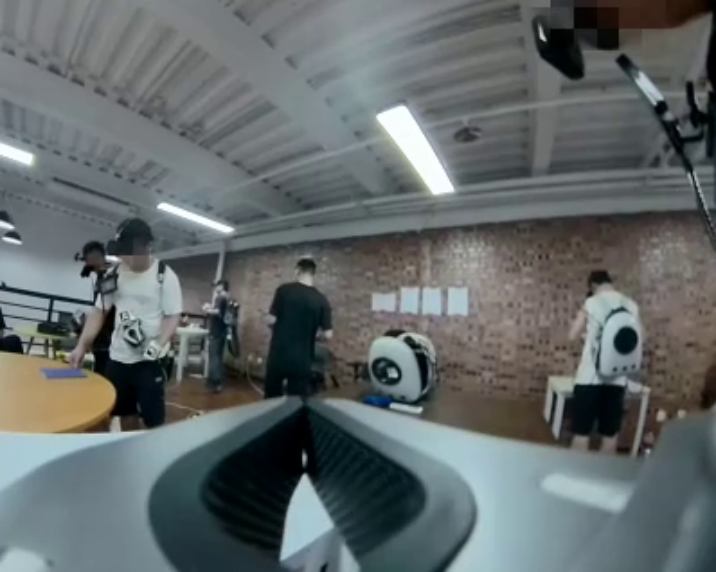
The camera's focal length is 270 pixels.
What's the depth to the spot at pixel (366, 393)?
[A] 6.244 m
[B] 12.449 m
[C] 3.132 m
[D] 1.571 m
D

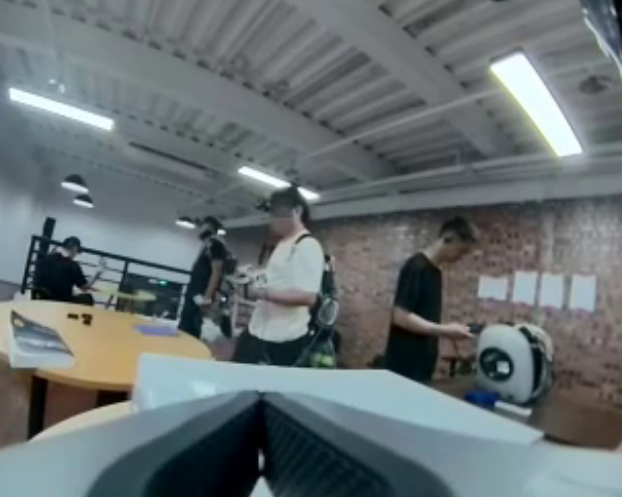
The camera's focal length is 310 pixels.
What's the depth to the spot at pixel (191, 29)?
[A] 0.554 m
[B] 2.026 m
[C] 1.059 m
B

